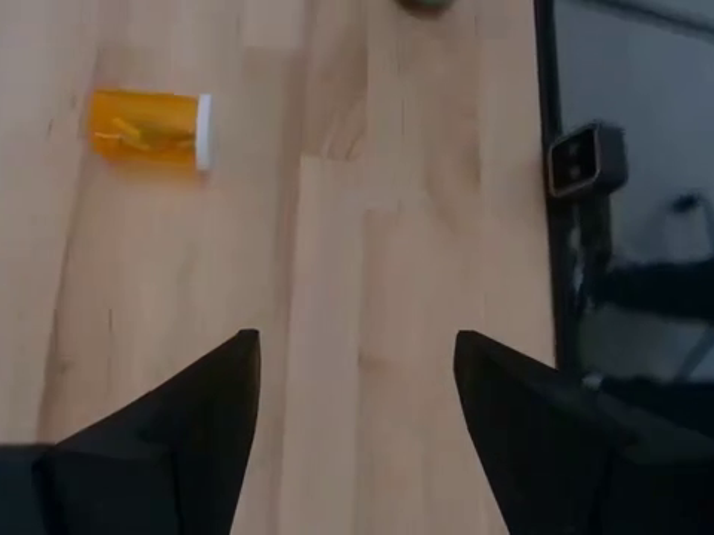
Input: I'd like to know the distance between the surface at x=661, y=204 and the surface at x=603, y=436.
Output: 17.0 in
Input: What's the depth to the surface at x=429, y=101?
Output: 14.8 in
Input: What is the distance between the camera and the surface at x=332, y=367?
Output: 12.2 in
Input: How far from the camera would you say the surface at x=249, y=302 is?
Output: 11.9 in
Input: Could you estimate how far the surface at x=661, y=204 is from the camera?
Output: 16.7 in
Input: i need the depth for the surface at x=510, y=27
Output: 16.5 in
